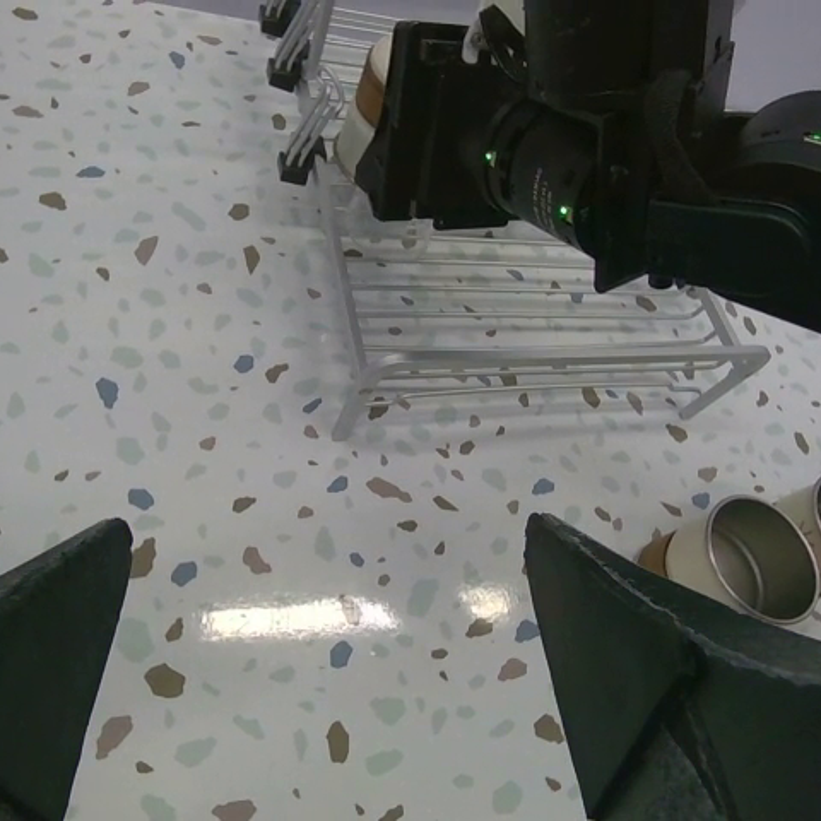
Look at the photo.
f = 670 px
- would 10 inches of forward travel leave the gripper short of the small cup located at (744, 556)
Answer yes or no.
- No.
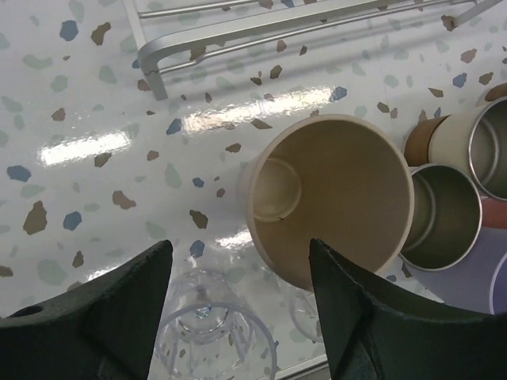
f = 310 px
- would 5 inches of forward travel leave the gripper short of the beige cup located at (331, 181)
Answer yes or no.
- No.
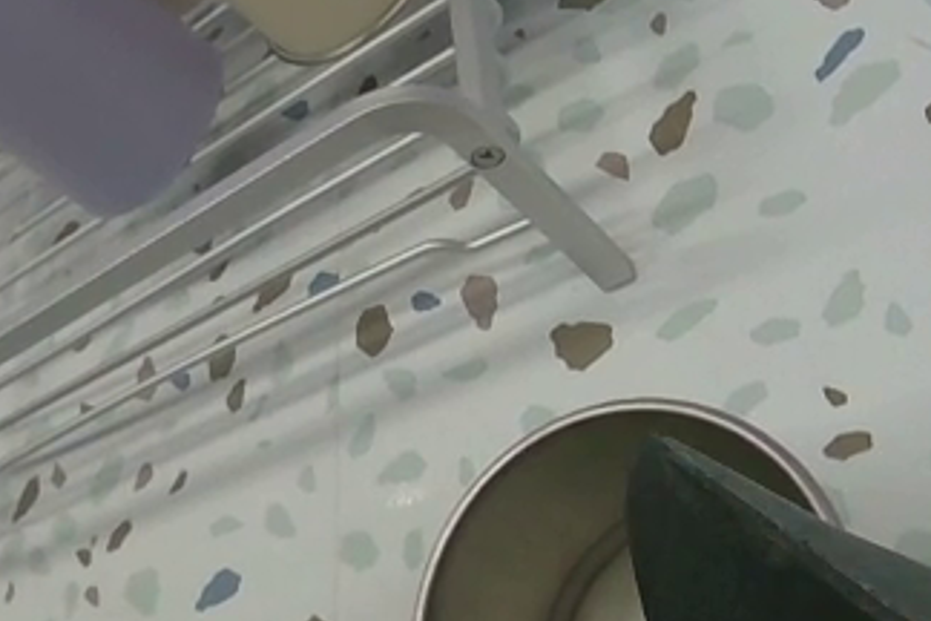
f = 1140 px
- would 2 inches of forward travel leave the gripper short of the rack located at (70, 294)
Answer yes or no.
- Yes.
